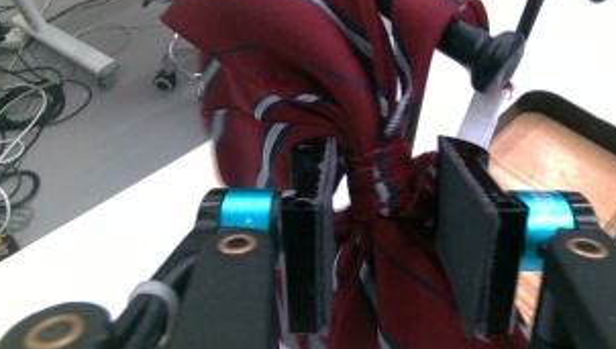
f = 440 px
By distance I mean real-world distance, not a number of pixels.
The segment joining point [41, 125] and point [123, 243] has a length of 121 cm.
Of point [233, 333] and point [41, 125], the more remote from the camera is point [41, 125].
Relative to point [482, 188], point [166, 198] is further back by 24 cm.
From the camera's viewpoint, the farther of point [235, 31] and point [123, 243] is point [123, 243].
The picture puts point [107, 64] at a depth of 139 cm.
